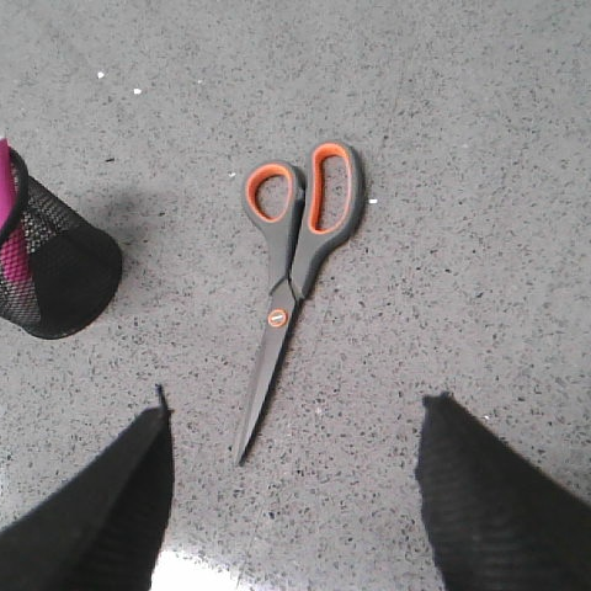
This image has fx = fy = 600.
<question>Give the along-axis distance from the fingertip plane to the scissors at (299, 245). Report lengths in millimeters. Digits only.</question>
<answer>235</answer>
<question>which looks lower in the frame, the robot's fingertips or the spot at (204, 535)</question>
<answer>the spot at (204, 535)</answer>
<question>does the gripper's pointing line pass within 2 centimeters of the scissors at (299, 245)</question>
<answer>no</answer>
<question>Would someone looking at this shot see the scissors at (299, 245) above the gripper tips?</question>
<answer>yes</answer>
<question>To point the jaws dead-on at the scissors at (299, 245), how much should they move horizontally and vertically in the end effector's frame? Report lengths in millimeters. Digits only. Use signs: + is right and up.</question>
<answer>[3, -31]</answer>
